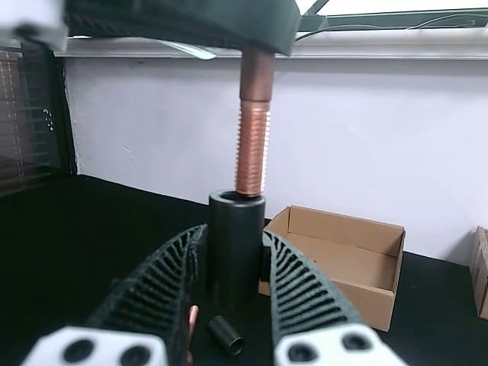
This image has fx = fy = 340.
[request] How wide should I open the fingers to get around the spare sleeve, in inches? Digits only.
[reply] 0.7
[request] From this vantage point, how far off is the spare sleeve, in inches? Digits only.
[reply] 11.8
